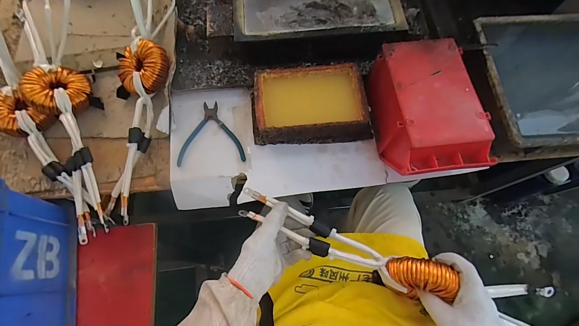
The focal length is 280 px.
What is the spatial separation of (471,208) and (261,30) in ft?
4.26

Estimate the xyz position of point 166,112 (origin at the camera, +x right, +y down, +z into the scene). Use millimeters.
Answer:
(-243, -99, 557)

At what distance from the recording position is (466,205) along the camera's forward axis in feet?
4.40

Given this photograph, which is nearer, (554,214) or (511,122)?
(511,122)

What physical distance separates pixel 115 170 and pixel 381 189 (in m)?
0.56

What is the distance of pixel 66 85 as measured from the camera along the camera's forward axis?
581 millimetres

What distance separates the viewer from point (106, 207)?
0.55 m

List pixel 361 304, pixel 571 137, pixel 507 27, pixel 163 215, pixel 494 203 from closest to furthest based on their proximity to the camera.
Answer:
pixel 361 304, pixel 571 137, pixel 507 27, pixel 163 215, pixel 494 203

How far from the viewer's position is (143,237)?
57.1cm

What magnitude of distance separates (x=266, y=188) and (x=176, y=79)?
318mm

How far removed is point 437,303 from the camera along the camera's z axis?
39.4 centimetres

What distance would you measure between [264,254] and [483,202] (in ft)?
4.46

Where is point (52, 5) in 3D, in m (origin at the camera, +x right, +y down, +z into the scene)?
(-0.481, -0.320, 0.573)

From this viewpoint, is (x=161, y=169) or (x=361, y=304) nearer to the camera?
(x=361, y=304)

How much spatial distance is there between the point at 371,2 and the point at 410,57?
0.589 feet

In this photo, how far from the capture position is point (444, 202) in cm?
132.7

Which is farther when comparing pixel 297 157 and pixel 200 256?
pixel 200 256

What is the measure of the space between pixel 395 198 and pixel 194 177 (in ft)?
1.36

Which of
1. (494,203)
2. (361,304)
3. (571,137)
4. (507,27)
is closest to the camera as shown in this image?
(361,304)

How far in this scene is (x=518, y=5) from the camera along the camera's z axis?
0.69m

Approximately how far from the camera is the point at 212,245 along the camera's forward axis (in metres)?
1.23

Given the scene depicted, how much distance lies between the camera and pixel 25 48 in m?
0.67

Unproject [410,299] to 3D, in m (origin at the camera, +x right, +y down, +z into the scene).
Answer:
(0.198, 0.224, 0.464)
